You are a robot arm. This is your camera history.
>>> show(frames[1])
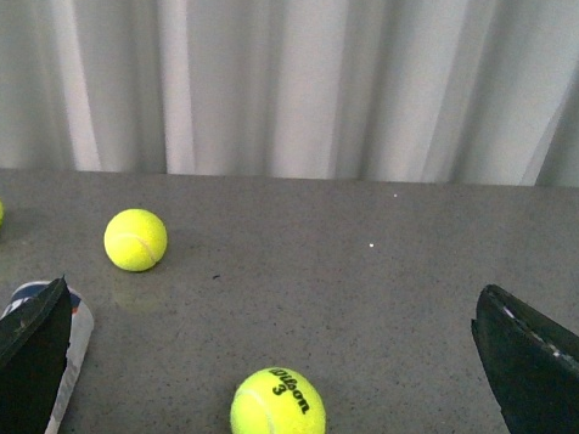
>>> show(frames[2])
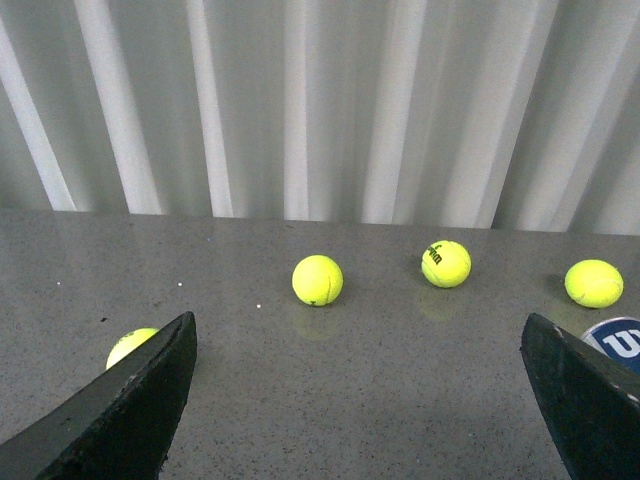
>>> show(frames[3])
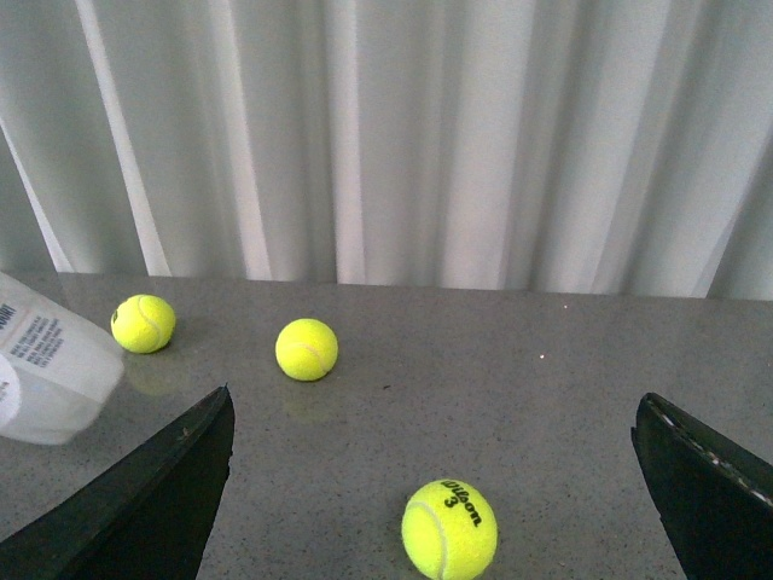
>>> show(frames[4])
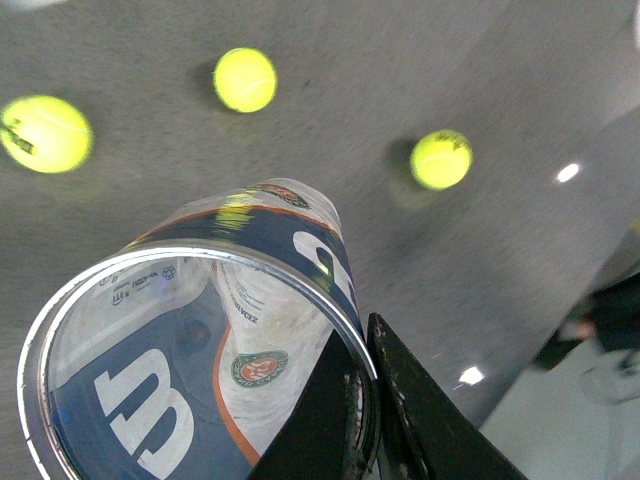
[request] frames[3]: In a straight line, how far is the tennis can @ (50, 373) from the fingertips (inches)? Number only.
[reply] 13.7
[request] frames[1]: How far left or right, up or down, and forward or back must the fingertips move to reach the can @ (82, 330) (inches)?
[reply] 5.5 left; 10.4 down; 9.5 forward
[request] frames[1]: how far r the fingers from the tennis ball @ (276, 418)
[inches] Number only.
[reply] 10.0
